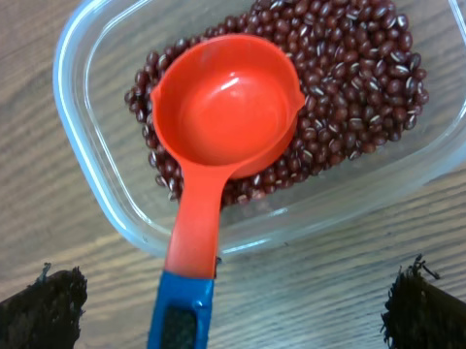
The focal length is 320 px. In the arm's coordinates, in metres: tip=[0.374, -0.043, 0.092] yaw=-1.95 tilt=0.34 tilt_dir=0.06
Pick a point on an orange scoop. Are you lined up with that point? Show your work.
Orange scoop: pixel (228, 100)
Where the gripper would land: (264, 210)
Offset right in the image ≈ -0.017 m
Offset up in the image ≈ 0.063 m
Image right, in the arm's axes = (cos(yaw), sin(yaw)) = (cos(-1.95), sin(-1.95)) = (-0.370, -0.929)
Image up, in the arm's axes = (-sin(yaw), cos(yaw)) = (0.929, -0.370)
Move = offset right * image right + offset up * image up = -0.017 * (-0.370, -0.929) + 0.063 * (0.929, -0.370) = (0.065, -0.008) m
New position = tip + move = (0.374, -0.043) + (0.065, -0.008) = (0.439, -0.051) m
Length of the move = sqrt(0.065^2 + (-0.008)^2) = 0.065 m
Lined up (within 0.02 m)? 0.065 >= 0.02, so no
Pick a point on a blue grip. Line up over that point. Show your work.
Blue grip: pixel (185, 294)
Where the gripper would land: (264, 210)
Offset right in the image ≈ -0.022 m
Offset up in the image ≈ -0.012 m
Image right, in the arm's axes = (cos(yaw), sin(yaw)) = (cos(-1.95), sin(-1.95)) = (-0.370, -0.929)
Image up, in the arm's axes = (-sin(yaw), cos(yaw)) = (0.929, -0.370)
Move = offset right * image right + offset up * image up = -0.022 * (-0.370, -0.929) + (-0.012) * (0.929, -0.370) = (-0.003, 0.025) m
New position = tip + move = (0.374, -0.043) + (-0.003, 0.025) = (0.371, -0.018) m
Length of the move = sqrt((-0.003)^2 + 0.025^2) = 0.025 m
Lined up before the move (within 0.02 m)? 0.025 >= 0.02, so no
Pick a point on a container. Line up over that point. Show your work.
Container: pixel (116, 28)
Where the gripper would land: (264, 210)
Offset right in the image ≈ -0.094 m
Offset up in the image ≈ 0.111 m
Image right, in the arm's axes = (cos(yaw), sin(yaw)) = (cos(-1.95), sin(-1.95)) = (-0.370, -0.929)
Image up, in the arm's axes = (-sin(yaw), cos(yaw)) = (0.929, -0.370)
Move = offset right * image right + offset up * image up = -0.094 * (-0.370, -0.929) + 0.111 * (0.929, -0.370) = (0.138, 0.046) m
New position = tip + move = (0.374, -0.043) + (0.138, 0.046) = (0.512, 0.003) m
Length of the move = sqrt(0.138^2 + 0.046^2) = 0.145 m
Lined up before the move (within 0.02 m)? 0.145 >= 0.02, so no
